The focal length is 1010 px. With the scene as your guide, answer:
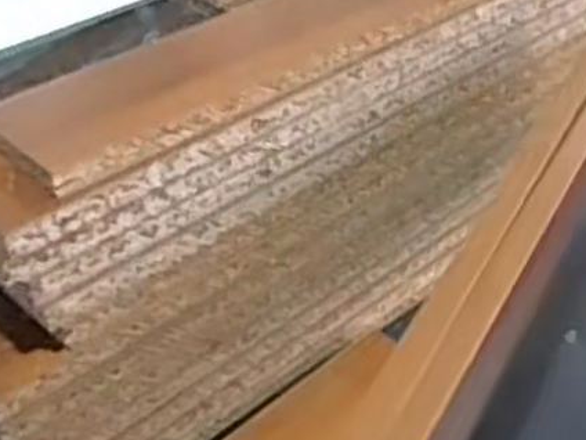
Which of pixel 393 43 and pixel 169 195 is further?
pixel 393 43

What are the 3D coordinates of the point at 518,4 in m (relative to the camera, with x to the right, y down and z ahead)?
(0.153, -0.145, 0.662)

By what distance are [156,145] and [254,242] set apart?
91 millimetres

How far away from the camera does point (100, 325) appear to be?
0.523 meters

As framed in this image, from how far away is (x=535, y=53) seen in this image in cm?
69.2

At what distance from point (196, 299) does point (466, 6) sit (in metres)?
0.250

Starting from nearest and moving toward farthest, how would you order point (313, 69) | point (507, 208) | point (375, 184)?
1. point (507, 208)
2. point (313, 69)
3. point (375, 184)

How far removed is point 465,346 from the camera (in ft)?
1.418

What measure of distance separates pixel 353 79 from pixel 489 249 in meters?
0.156

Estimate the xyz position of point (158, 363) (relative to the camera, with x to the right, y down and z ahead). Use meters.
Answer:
(-0.069, 0.074, 0.553)

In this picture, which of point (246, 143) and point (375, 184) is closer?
point (246, 143)

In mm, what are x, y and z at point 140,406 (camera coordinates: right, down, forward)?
(-78, 96, 553)

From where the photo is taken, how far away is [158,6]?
87.5cm

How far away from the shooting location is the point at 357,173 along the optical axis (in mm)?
610

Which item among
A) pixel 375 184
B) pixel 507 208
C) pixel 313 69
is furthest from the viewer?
pixel 375 184

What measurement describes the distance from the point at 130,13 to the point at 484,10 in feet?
1.175

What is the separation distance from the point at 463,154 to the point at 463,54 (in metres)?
0.069

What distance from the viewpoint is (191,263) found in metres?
0.548

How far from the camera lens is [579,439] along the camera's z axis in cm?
60.4

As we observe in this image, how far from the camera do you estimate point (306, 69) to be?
1.846 feet

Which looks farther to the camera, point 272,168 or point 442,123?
point 442,123

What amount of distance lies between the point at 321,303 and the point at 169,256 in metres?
0.122

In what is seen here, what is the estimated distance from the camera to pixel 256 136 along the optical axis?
1.804 ft
